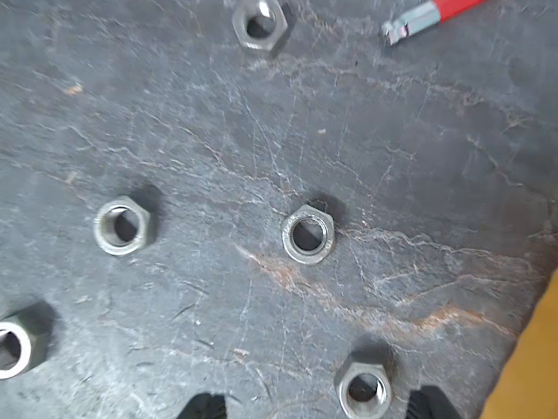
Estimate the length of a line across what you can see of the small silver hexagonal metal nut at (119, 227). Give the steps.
True size ≈ 2.6 cm
Edges: (95, 238), (150, 214)
Size in the image = √((150 − 95)² + (238 − 214)²) = 60 px
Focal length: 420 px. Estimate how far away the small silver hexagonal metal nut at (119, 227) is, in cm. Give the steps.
Distance from the camera = focal length × true size ÷ size in the image = 420 × 2.6 ÷ 60 = 18.2 cm
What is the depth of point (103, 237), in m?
0.186
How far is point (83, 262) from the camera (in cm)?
19.7
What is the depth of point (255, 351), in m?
0.196
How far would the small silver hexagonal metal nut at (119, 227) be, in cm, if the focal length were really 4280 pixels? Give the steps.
Distance from the camera = focal length × true size ÷ size in the image = 4280 × 2.6 ÷ 60 = 185.5 cm
